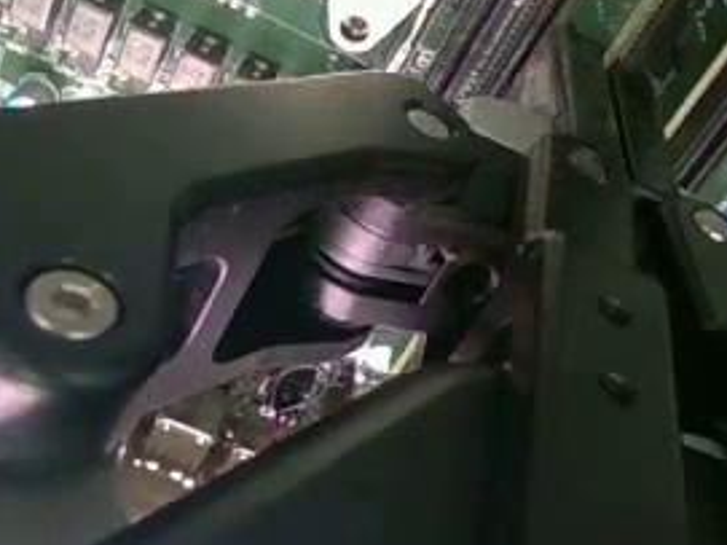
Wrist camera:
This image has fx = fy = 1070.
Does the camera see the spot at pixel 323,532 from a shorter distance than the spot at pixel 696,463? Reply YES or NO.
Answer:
YES
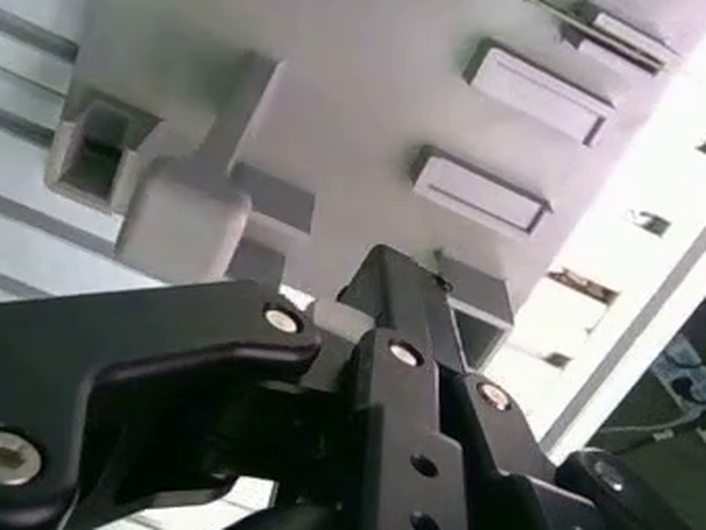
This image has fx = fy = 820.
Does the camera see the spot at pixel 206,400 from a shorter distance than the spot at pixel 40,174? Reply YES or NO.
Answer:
YES
